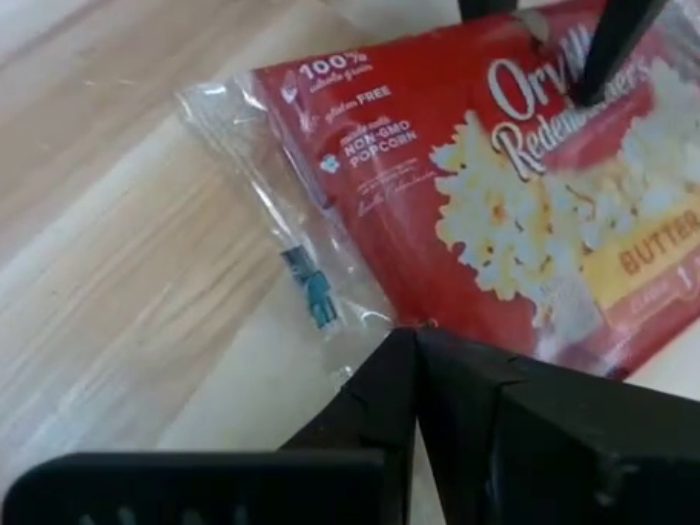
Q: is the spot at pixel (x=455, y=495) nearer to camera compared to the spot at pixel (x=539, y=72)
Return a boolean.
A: True
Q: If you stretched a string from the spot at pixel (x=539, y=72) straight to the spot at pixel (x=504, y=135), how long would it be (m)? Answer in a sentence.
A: The segment joining the spot at pixel (x=539, y=72) and the spot at pixel (x=504, y=135) has a length of 0.02 metres.
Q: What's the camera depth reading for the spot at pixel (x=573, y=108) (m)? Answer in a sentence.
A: In this image, the depth of the spot at pixel (x=573, y=108) is roughly 0.13 metres.
